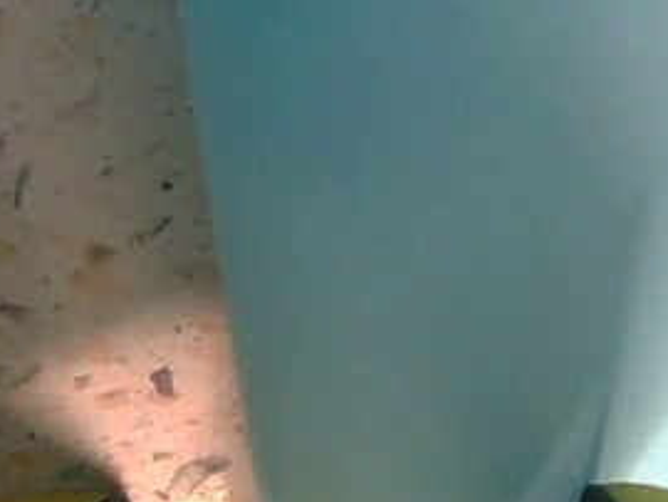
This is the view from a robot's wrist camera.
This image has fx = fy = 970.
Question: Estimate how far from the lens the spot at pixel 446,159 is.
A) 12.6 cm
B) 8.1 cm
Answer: B)

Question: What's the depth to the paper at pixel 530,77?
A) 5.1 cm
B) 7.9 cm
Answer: B)

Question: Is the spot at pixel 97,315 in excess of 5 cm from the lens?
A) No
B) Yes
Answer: B)

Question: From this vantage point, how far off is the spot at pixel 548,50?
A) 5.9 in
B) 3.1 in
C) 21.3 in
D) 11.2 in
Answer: B)

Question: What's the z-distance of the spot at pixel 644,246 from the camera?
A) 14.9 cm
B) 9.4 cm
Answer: B)

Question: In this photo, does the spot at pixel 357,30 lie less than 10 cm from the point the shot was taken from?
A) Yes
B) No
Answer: A)

